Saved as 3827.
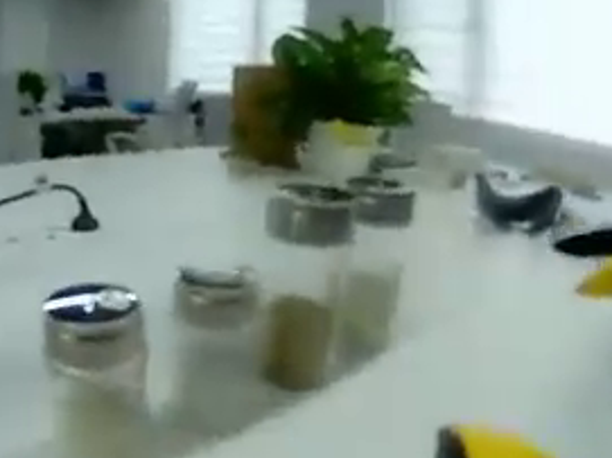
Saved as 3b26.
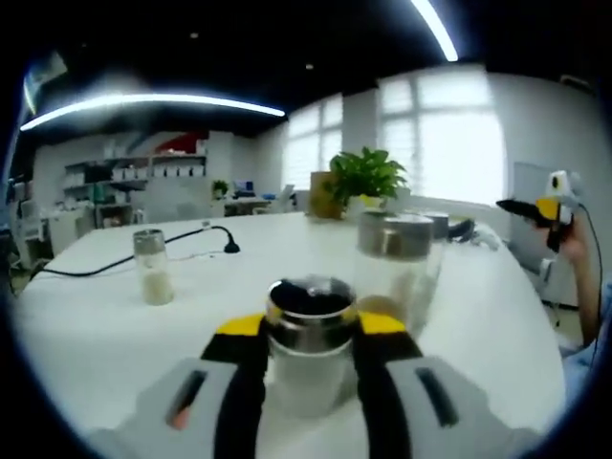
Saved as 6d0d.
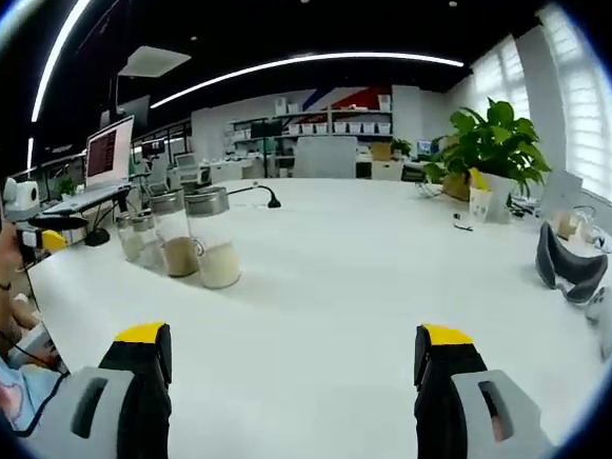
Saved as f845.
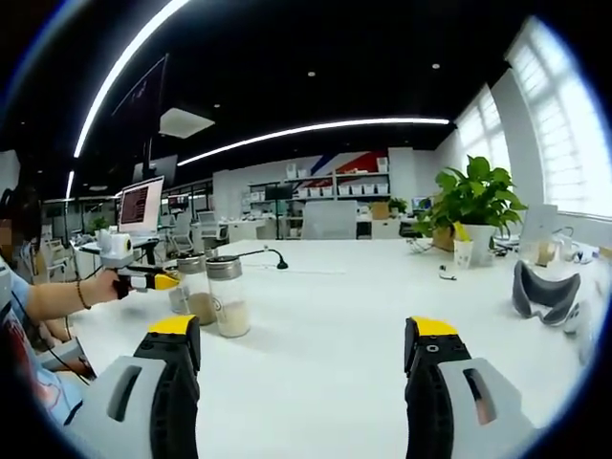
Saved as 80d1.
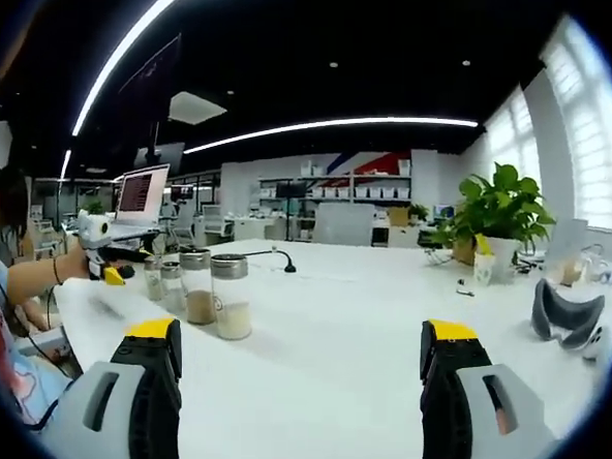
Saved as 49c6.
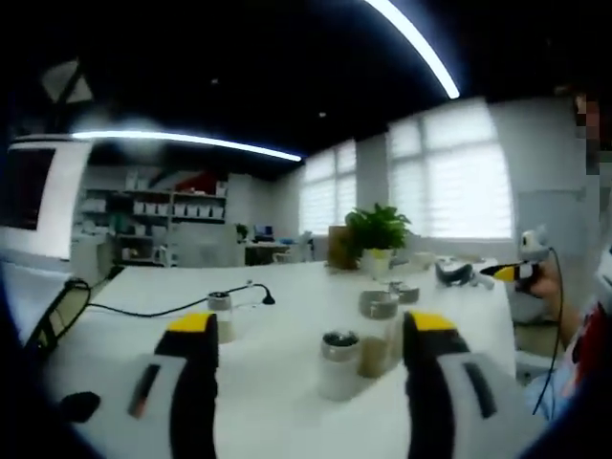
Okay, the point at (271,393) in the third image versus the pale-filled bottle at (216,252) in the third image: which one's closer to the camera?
the point at (271,393) in the third image
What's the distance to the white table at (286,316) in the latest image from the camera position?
about 455 millimeters
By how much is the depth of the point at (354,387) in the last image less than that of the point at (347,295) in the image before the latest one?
278 millimeters
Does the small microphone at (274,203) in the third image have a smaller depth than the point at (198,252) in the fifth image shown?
no
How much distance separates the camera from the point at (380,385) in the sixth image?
about 196 millimeters
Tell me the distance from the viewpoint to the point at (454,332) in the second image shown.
about 156 millimeters
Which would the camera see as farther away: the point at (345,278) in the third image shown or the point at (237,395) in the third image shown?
the point at (345,278) in the third image shown
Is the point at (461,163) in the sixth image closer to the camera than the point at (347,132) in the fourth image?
yes
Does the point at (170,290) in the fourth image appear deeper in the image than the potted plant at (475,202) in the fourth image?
no
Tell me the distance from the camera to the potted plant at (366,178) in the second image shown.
about 837 millimeters
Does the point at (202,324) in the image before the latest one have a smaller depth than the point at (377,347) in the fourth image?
no
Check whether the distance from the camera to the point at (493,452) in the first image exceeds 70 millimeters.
yes
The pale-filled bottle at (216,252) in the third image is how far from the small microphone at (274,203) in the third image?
about 382 millimeters
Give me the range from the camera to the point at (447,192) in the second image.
about 1893 millimeters
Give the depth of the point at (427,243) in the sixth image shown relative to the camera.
about 2207 millimeters
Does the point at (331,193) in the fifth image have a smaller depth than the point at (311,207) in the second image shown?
no
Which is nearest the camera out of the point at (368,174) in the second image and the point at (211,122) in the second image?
the point at (368,174) in the second image
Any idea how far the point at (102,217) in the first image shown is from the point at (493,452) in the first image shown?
about 601 millimeters
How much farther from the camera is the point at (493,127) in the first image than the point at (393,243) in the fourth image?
1380 millimeters
